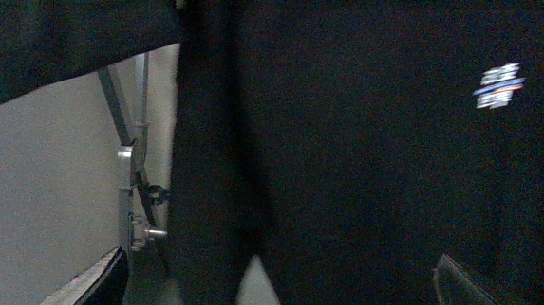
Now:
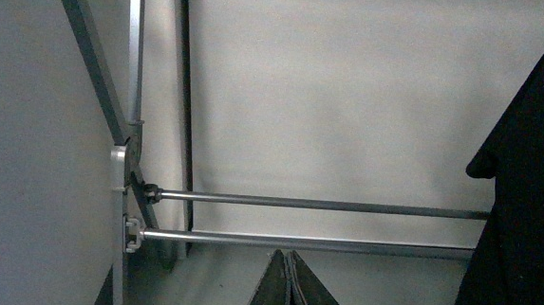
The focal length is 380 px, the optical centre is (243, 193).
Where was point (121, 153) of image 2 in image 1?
[128, 153]
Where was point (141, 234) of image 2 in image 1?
[146, 232]
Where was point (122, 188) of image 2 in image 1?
[128, 188]
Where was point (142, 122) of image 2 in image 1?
[148, 125]
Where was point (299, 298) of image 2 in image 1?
on the gripper
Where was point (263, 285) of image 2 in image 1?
on the gripper
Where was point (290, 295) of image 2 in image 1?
on the gripper
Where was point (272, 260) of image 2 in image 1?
on the gripper
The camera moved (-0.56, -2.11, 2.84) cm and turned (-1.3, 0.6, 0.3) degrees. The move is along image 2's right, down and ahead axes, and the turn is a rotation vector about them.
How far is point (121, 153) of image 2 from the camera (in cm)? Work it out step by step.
In image 1: (128, 153)
Lens distortion: small
With the camera's turn undone = (128, 153) rotated by (1.3, -0.6, -0.3) degrees = (123, 145)
Shift in y = 145 − 153 = -8 px, too small to triangulate
Depth ≈ 83.2 cm
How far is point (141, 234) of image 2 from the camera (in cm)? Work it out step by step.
In image 1: (146, 232)
Lens distortion: small
With the camera's turn undone = (146, 232) rotated by (1.3, -0.6, -0.3) degrees = (142, 224)
Shift in y = 224 − 234 = -10 px
Pixels from centre = 224 − 193 = 31 px
Depth = (focal length × move down − pixels from centre × move ahead) ÷ shift = (380 × (-2.11) − 31 × 2.84) ÷ (-10) = (-801.8 − 88.04) ÷ (-10) = -889.84 ÷ (-10) = 89.0 cm
